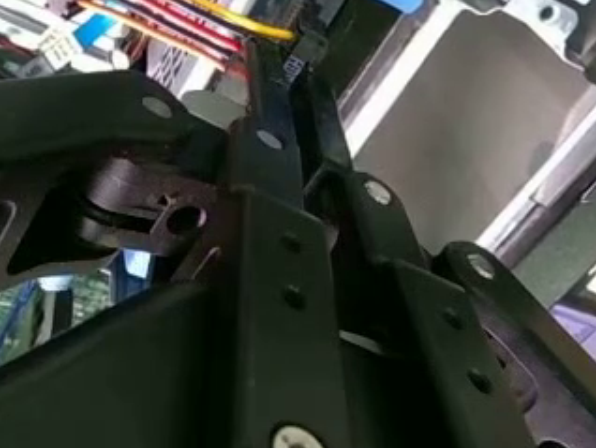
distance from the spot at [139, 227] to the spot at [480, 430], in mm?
Approximately 58 mm

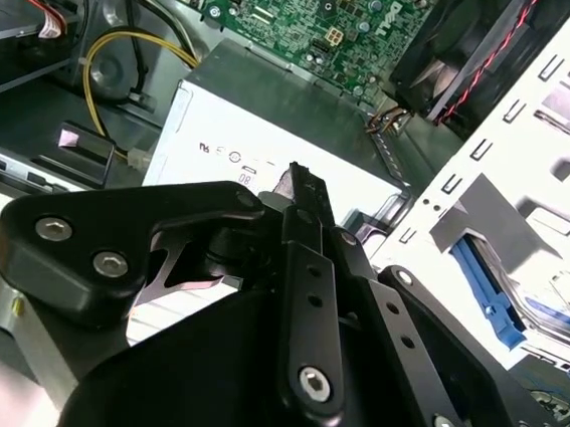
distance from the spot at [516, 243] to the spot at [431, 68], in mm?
Approximately 141 mm

